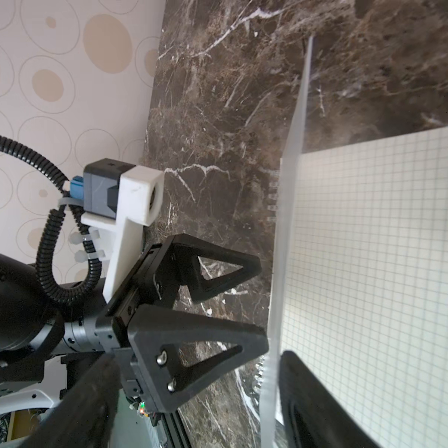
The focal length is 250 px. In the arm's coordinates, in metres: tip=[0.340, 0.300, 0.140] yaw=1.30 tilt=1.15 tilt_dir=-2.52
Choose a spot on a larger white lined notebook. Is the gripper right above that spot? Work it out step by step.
Larger white lined notebook: pixel (417, 297)
Going straight down, the gripper lands at: (375, 326)
Offset right in the image ≈ 0.023 m
Offset up in the image ≈ 0.019 m
Image right, in the arm's axes = (cos(yaw), sin(yaw)) = (cos(1.30), sin(1.30)) = (0.267, 0.964)
Image up, in the arm's axes = (-sin(yaw), cos(yaw)) = (-0.964, 0.267)
Move = offset right · image right + offset up · image up = 0.023 · (0.267, 0.964) + 0.019 · (-0.964, 0.267) = (-0.012, 0.027) m
New position = tip + move = (0.340, 0.300) + (-0.012, 0.027) = (0.328, 0.327) m
Distance to move = √((-0.012)² + 0.027²) = 0.030 m
Lined up (within 0.02 m)? 0.030 ≥ 0.02, so no
